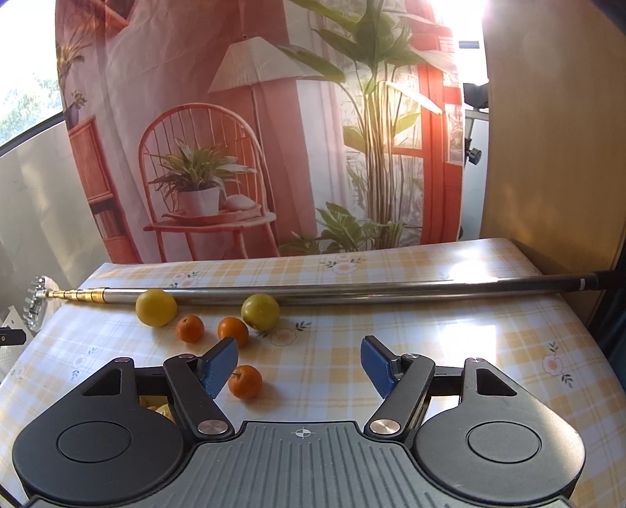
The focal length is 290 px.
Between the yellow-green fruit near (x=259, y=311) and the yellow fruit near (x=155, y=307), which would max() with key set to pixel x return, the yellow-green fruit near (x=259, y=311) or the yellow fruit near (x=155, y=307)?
the yellow-green fruit
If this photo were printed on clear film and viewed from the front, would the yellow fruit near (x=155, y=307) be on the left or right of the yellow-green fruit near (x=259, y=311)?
left
